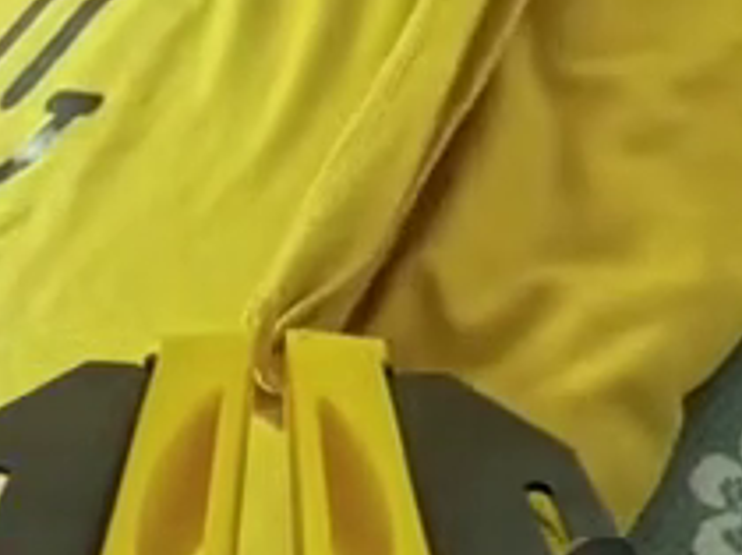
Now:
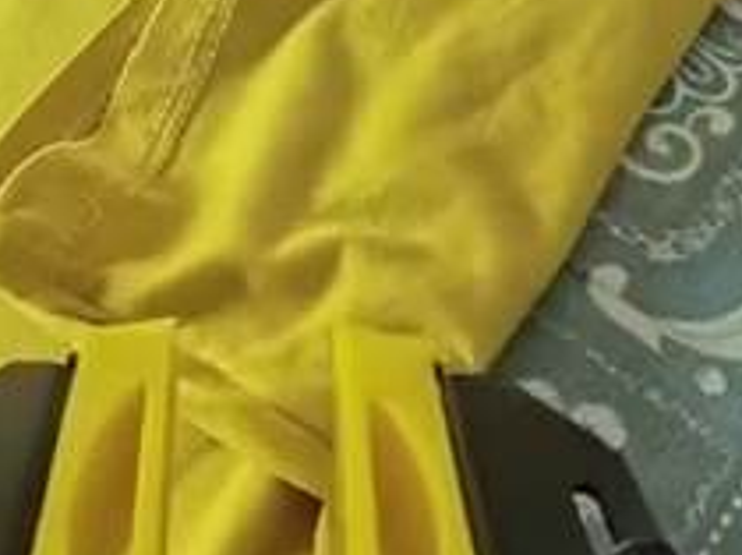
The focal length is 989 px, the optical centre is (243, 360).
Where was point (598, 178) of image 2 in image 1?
out of view
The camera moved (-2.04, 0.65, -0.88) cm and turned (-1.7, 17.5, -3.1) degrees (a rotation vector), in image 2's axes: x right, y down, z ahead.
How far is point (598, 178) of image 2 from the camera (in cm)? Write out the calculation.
Match in image 1: out of view, so can't triangulate
Depth by eye ~ 23.7 cm
